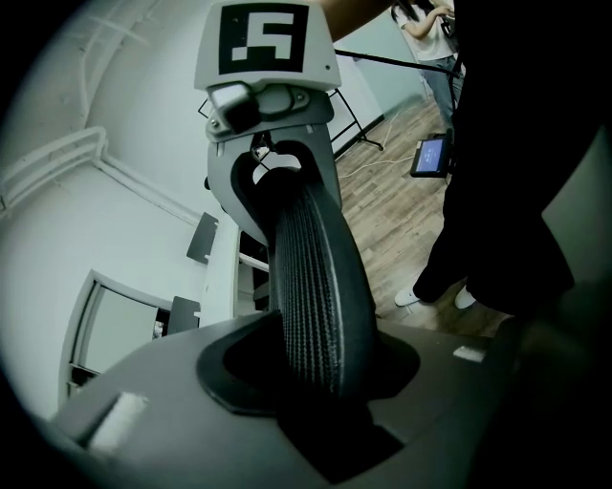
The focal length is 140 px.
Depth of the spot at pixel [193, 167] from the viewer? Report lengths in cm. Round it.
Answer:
145 cm
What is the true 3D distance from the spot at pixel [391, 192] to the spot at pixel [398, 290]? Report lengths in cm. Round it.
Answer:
88 cm
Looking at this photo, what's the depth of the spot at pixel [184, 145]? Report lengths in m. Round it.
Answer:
1.23 m
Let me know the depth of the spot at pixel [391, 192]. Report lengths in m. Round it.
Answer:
1.20 m
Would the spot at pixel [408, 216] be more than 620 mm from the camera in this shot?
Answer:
yes
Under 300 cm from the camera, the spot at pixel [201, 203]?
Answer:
yes
